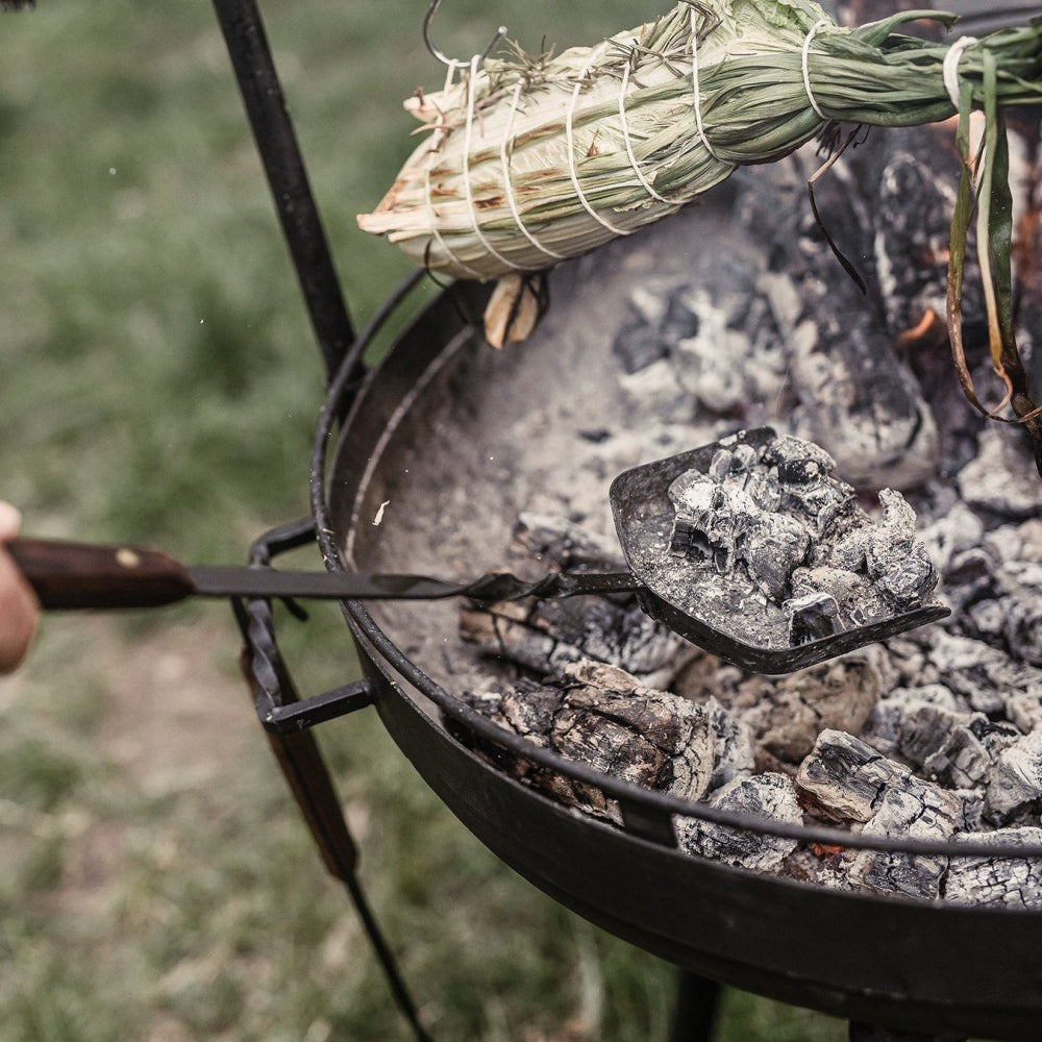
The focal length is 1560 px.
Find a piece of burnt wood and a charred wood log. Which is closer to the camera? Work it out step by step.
Piece of burnt wood: pixel (824, 332), depth ≈ 84.5 cm
Charred wood log: pixel (613, 736), depth ≈ 67.9 cm
Comparison: 67.9 < 84.5
Closer to the camera: charred wood log
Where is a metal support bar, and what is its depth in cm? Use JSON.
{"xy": [316, 709], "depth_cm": 68.4}
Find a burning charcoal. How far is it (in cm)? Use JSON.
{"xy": [572, 635], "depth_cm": 76.2}
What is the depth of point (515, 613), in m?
0.770
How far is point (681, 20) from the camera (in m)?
0.680
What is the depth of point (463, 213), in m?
0.709
